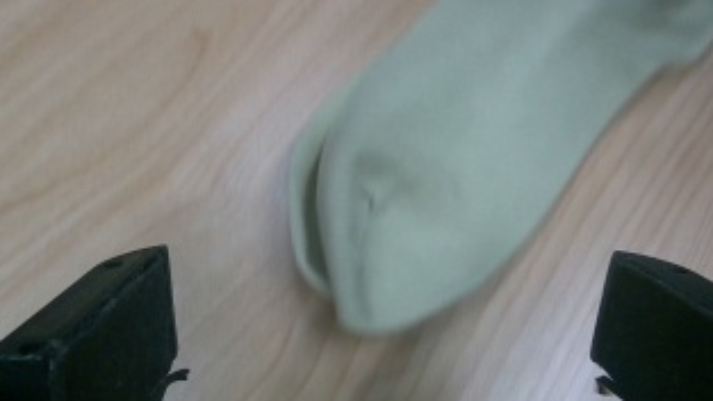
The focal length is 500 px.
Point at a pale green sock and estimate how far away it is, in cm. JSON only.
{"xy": [438, 156], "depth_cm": 16.7}
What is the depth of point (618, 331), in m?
0.089
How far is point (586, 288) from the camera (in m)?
0.153
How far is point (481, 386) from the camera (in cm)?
14.1
